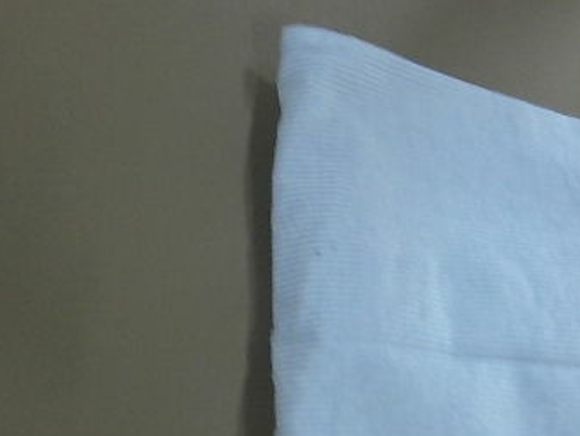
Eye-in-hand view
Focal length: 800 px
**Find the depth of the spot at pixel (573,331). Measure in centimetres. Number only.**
36.0

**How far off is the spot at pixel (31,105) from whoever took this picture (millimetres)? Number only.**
298

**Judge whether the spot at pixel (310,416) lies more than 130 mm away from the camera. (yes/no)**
yes

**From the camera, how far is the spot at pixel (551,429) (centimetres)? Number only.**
33.7

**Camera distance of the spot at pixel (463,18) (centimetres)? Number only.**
39.9

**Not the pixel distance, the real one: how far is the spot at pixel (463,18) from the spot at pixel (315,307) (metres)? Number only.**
0.173

